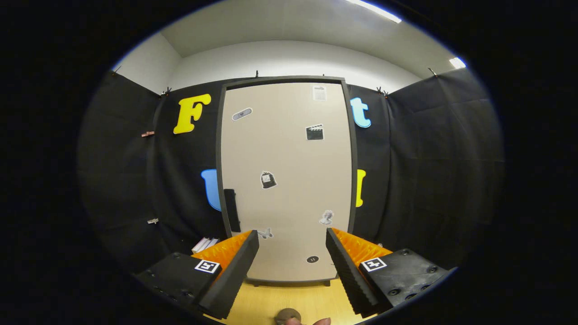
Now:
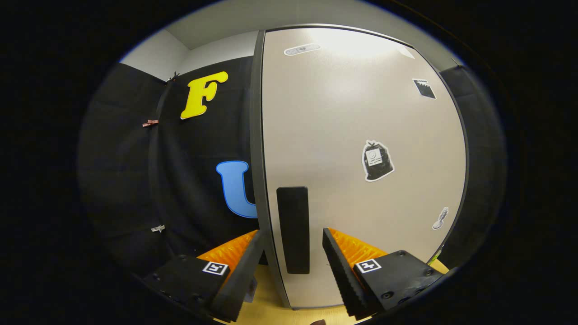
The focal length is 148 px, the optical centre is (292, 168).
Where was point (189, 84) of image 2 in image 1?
[180, 102]
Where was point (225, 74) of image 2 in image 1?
[208, 96]
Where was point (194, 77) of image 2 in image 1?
[184, 95]
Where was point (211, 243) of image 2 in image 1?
[194, 232]
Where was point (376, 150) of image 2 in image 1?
[267, 175]
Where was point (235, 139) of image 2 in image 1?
[214, 153]
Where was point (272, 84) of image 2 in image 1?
[224, 140]
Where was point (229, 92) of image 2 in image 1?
[211, 114]
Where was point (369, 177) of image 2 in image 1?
[264, 187]
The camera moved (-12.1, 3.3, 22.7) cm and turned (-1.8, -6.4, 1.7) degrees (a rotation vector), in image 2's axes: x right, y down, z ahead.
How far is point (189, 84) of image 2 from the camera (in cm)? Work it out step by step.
Match in image 1: (180, 102)
Lens distortion: too large to triangulate
Depth: about 61.4 cm
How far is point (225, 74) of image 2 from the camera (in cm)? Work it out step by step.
Match in image 1: (208, 96)
Lens distortion: too large to triangulate
Depth: about 62.8 cm
